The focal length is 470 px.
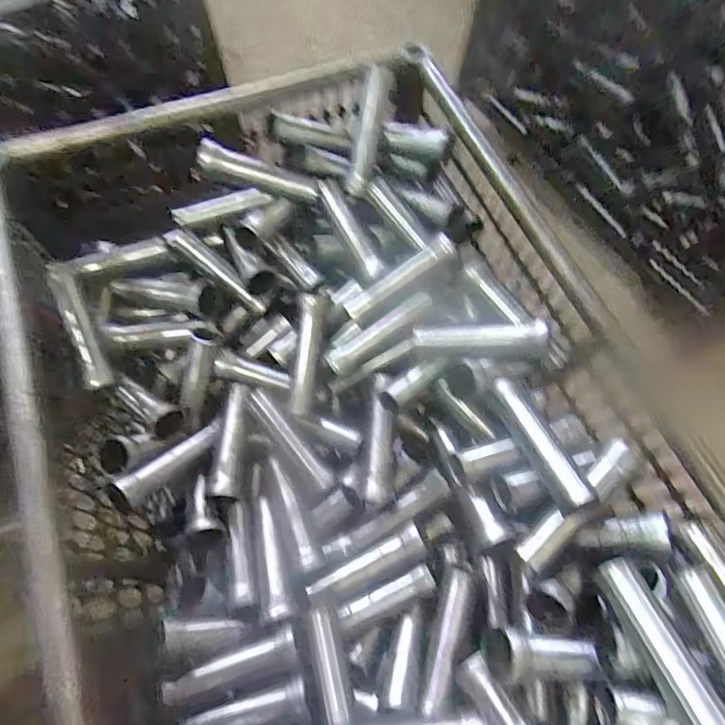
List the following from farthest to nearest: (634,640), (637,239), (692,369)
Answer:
(692,369) → (637,239) → (634,640)

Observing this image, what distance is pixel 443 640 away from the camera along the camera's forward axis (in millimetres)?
608

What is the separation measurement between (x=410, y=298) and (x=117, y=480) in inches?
19.76

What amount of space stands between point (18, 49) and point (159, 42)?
22.9 centimetres

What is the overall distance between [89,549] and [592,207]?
53.59 inches

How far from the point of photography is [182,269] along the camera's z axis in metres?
0.809

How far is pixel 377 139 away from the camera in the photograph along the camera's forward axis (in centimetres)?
81.4

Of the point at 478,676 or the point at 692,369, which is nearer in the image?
the point at 478,676

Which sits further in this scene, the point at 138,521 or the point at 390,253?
the point at 390,253

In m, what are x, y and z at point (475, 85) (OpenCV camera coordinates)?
(0.337, -0.828, 1.393)

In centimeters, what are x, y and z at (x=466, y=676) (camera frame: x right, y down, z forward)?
(12.7, 38.4, 57.0)

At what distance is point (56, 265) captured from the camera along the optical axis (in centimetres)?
75.5

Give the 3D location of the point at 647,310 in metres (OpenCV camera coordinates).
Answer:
(0.850, -0.155, 1.389)

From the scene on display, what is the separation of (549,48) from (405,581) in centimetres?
127.4

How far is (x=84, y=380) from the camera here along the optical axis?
72.1 centimetres

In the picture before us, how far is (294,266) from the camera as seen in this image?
2.504 ft

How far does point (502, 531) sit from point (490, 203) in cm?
51.4

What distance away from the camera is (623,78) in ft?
3.467

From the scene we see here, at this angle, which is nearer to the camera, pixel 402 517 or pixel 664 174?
pixel 402 517

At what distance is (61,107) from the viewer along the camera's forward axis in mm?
885

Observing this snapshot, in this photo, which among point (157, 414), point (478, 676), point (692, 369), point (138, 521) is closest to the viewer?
point (478, 676)

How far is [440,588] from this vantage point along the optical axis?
64.5 centimetres

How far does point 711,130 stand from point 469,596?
3.451 feet
